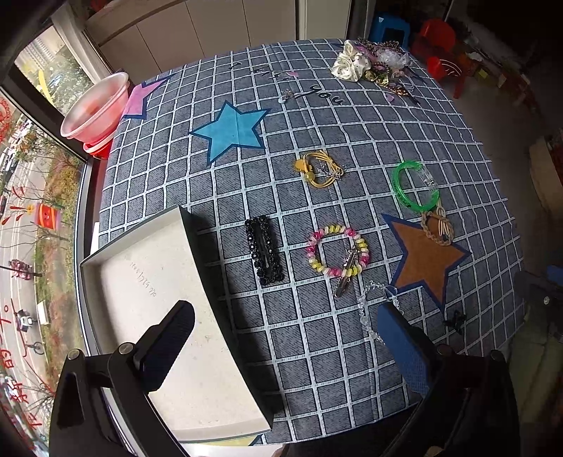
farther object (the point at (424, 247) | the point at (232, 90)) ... The point at (232, 90).
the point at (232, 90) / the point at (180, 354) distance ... 44cm.
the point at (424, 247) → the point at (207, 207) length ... 30cm.
